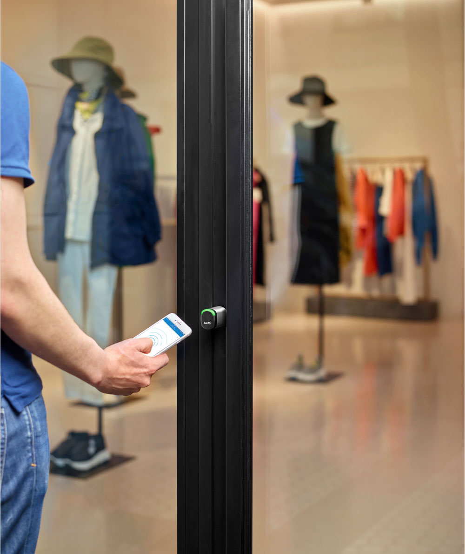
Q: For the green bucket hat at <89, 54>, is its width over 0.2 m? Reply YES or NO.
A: YES
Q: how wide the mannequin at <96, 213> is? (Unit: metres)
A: It measures about 0.53 m.
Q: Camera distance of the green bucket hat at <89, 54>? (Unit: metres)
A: I'd say 4.50 m.
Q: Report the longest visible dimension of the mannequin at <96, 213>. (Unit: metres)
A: I make the mannequin at <96, 213> about 2.00 m.
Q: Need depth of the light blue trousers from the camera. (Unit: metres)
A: I'd say 4.45 m.
